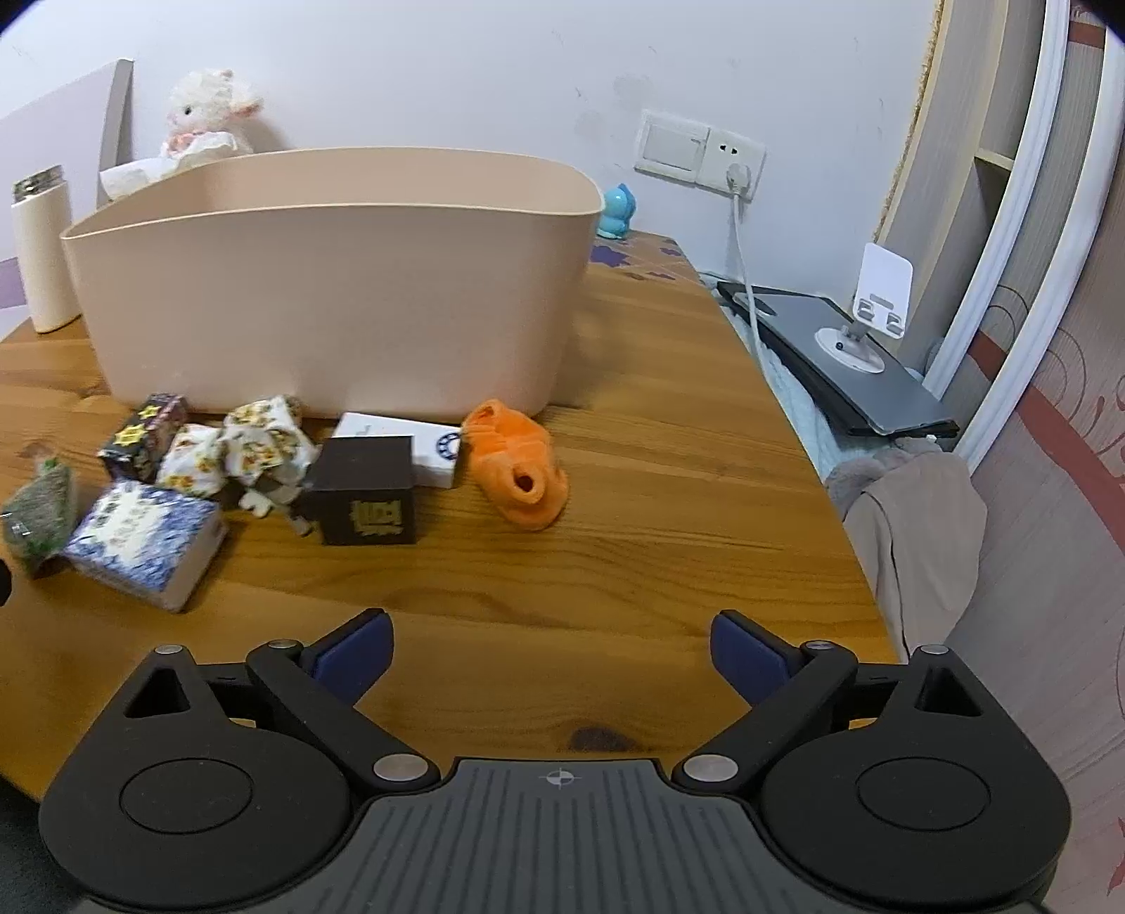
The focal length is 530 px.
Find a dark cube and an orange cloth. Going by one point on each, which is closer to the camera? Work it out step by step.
Dark cube: pixel (357, 493), depth ~ 18.6 cm
Orange cloth: pixel (513, 467), depth ~ 21.1 cm
Comparison: 18.6 < 21.1
Closer: dark cube
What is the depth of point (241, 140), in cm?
47.6
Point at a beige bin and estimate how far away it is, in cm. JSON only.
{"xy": [388, 280], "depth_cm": 19.3}
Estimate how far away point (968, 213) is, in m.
0.54
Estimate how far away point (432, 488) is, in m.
0.23
